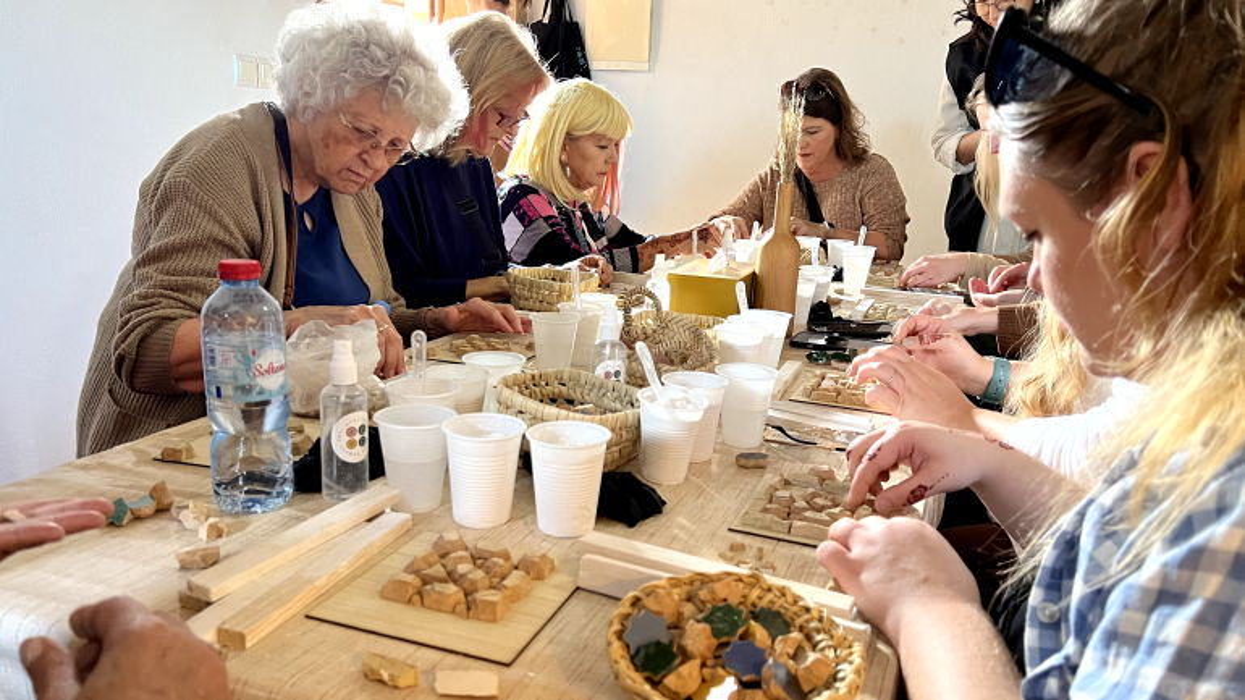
The white paper cup located at column 568, row 474 is how far from the camera? Give it in cm. Number only. 90.0
Is the woven wicker basket located at column 571, row 395 in front of the wooden stick located at column 290, row 545, as seen from the camera? no
What is the distance between the white paper cup located at column 568, row 474 and the woven wicker basket located at column 571, row 395, measured point to point? Give it in cm. Number only. 22.6
The eyeglasses located at column 1027, row 54 closer than the plastic water bottle located at column 246, row 390? yes
Need to know if the spot at pixel column 1161, row 463 is further from the camera than the spot at pixel column 553, row 463. no
How far into the scene is the spot at pixel column 1097, row 10, counting from the camera? Give it in cm. Number only. 65.8
